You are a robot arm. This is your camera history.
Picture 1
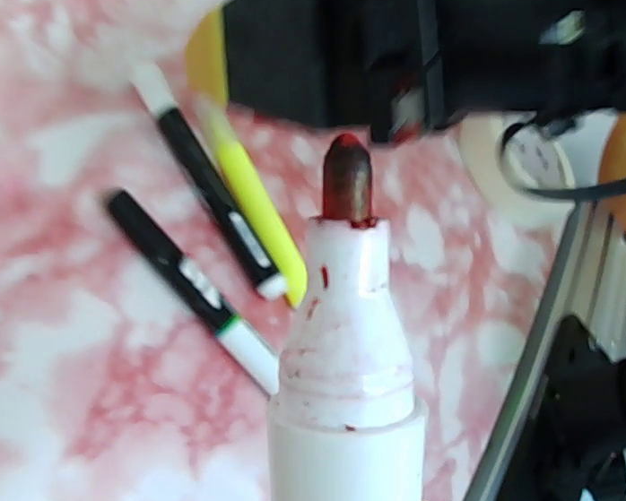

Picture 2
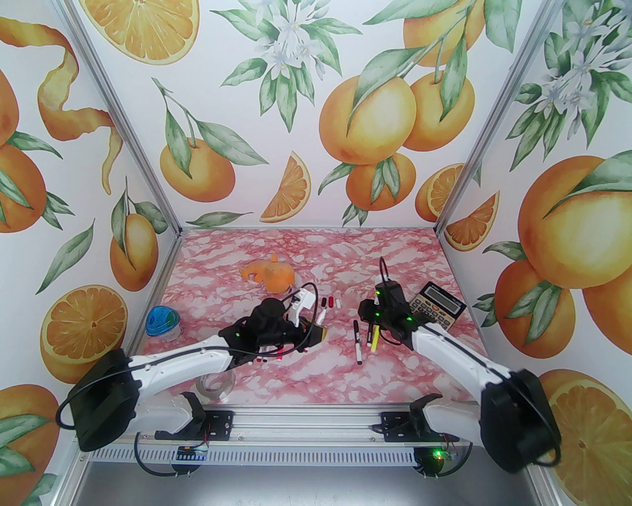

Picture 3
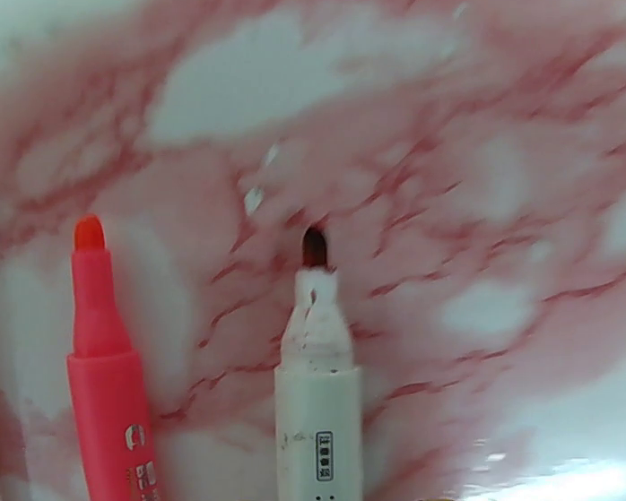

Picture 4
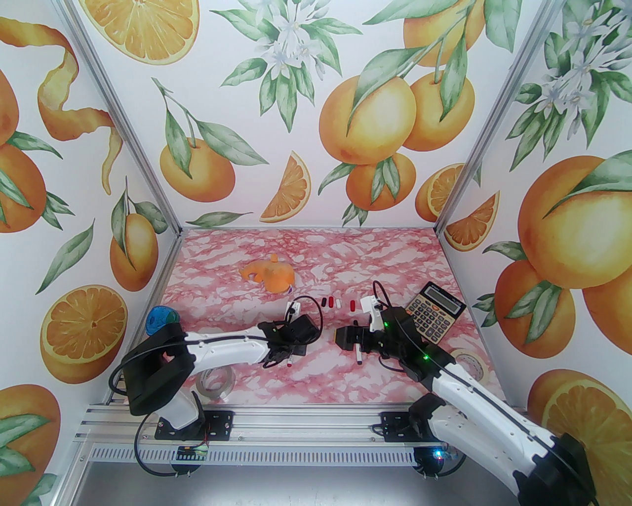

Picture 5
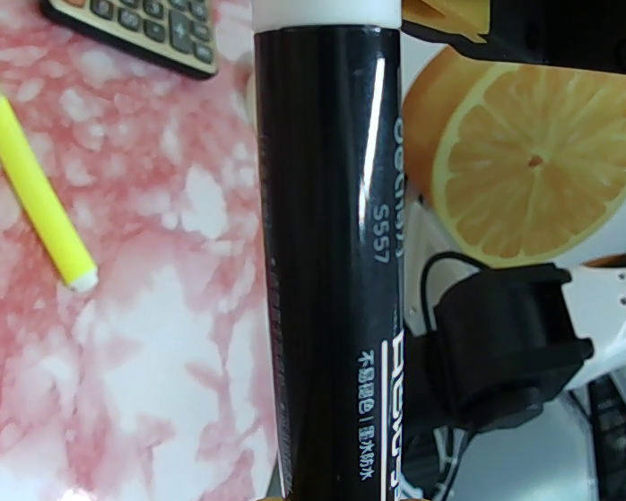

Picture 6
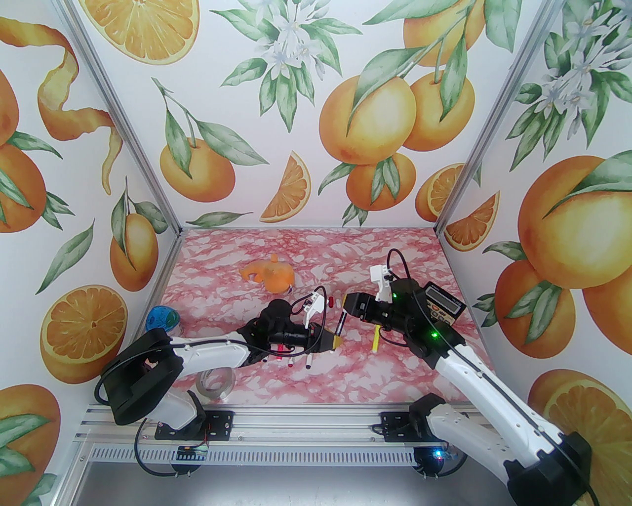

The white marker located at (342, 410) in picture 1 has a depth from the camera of 5.0 cm.
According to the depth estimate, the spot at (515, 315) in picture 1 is 42.2 cm from the camera.
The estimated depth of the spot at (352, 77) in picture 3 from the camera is 11.8 cm.
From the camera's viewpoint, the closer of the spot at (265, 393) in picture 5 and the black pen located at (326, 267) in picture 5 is the black pen located at (326, 267) in picture 5.
